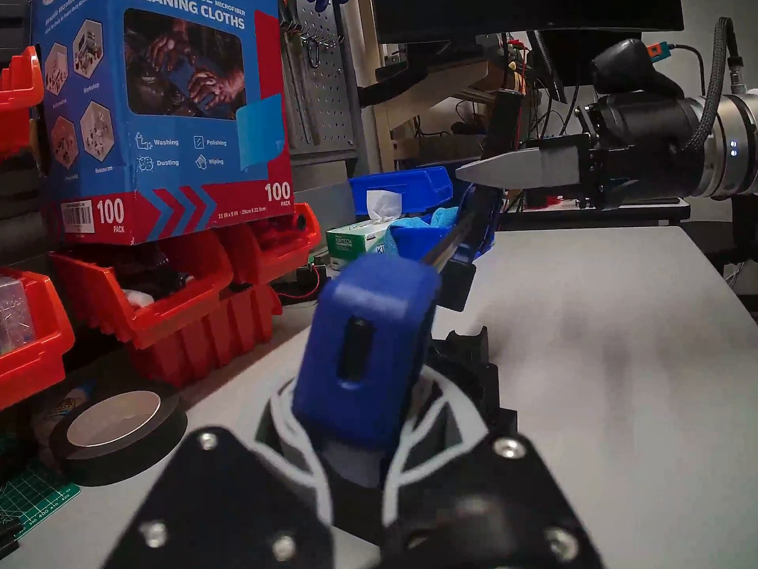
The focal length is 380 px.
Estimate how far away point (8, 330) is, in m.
0.22
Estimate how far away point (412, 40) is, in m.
0.64
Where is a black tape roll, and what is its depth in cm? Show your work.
Pixel: (116, 437)
Edge pixels: (56, 460), (183, 411)
Apparent size = √((183 − 56)² + (460 − 411)²) = 136 px
Actual size ≈ 10.1 cm
Distance = focal length × actual size ÷ apparent size = 380 × 10.1 ÷ 136 = 28.2 cm
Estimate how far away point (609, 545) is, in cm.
15.6
